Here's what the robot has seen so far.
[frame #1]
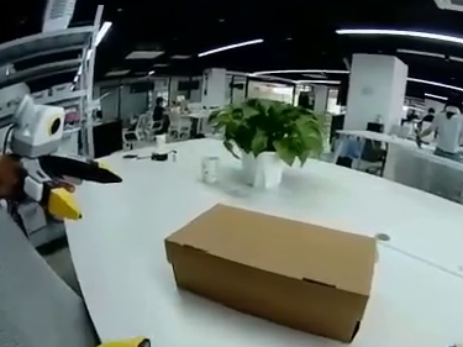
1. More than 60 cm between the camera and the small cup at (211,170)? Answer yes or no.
Yes.
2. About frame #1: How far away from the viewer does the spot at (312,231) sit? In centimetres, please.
38 cm.
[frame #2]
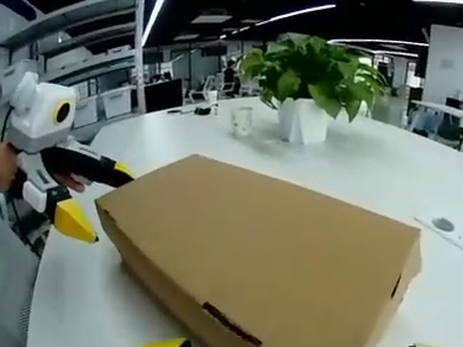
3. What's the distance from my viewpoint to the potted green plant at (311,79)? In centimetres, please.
59 cm.
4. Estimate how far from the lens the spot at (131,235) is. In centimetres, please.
20 cm.
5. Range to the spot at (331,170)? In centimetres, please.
52 cm.
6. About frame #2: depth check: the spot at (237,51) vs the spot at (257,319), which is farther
The spot at (237,51).
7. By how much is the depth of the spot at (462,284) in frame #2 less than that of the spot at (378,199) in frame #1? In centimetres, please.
60 cm.
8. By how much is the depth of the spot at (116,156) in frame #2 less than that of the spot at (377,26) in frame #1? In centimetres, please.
258 cm.
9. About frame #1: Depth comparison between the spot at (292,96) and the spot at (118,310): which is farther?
The spot at (292,96).
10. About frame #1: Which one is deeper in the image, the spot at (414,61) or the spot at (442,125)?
The spot at (414,61).
